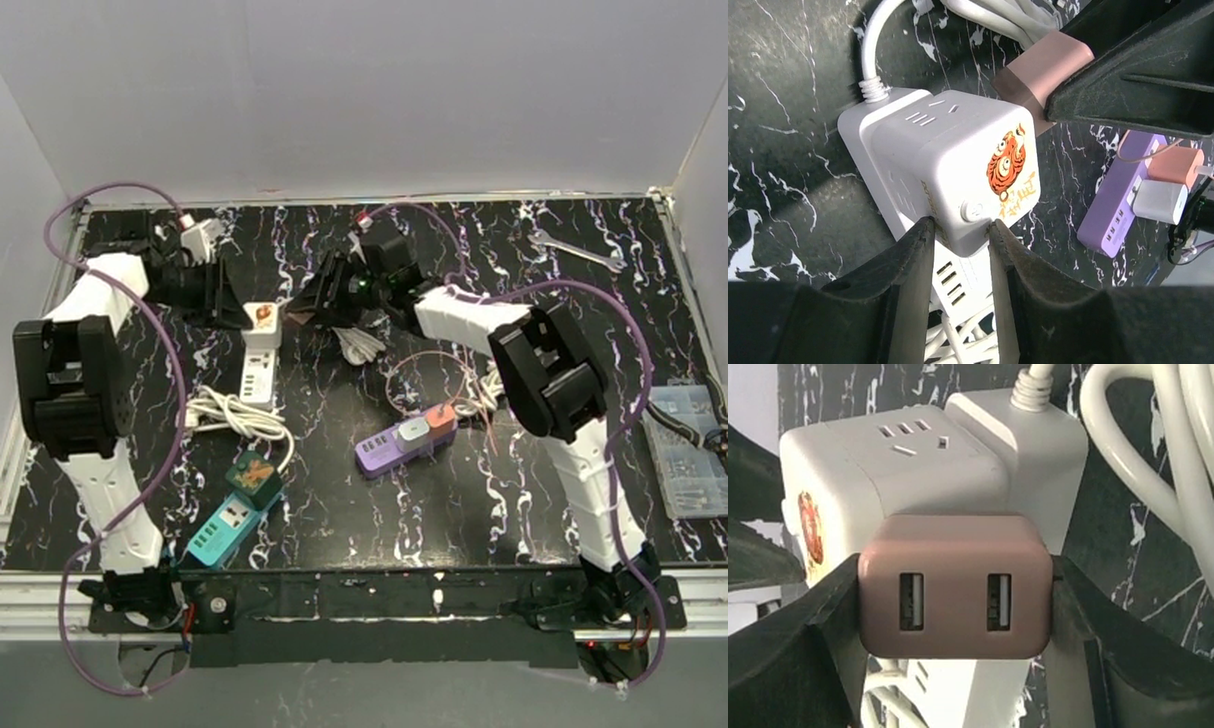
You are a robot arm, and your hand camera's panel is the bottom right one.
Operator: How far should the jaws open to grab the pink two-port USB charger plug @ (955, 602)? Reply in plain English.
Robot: 3.9 cm
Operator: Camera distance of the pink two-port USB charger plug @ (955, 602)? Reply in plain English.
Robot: It's about 12.1 cm away.
